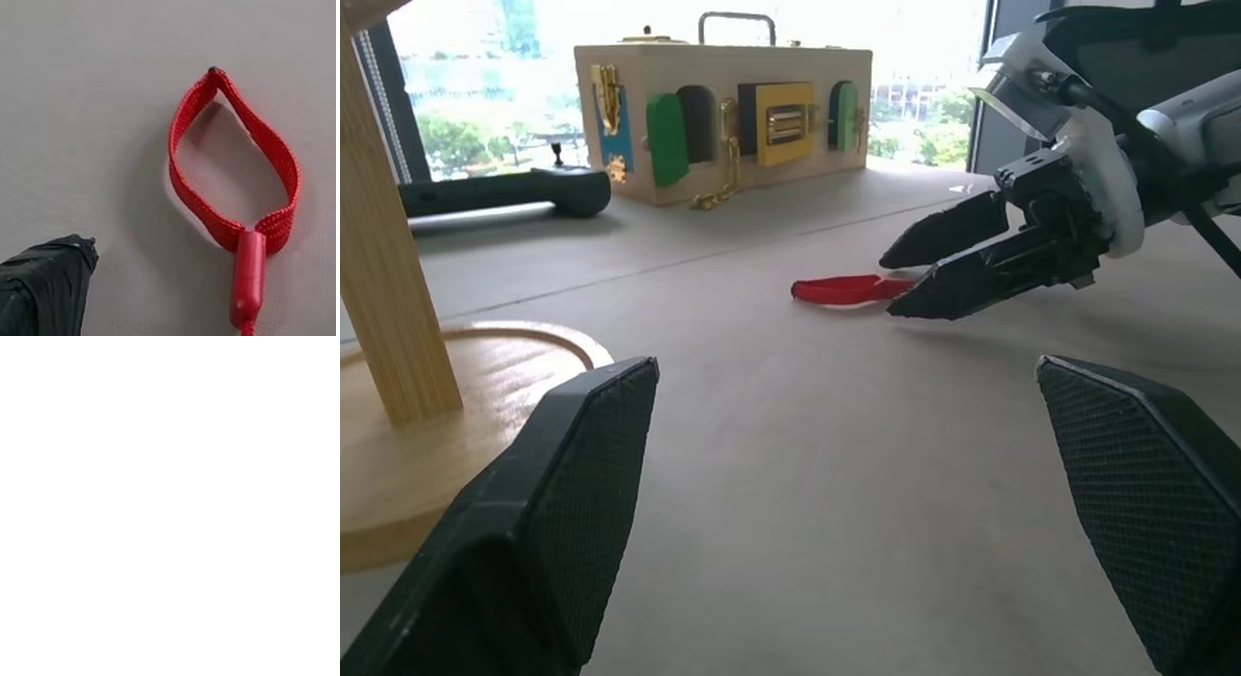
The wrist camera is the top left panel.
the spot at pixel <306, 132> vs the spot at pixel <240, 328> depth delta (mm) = 28
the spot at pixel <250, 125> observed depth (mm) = 123
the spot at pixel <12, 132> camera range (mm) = 133
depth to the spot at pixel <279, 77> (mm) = 135
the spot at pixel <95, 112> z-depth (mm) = 134
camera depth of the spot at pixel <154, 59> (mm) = 144
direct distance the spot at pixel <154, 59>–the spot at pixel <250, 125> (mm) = 37
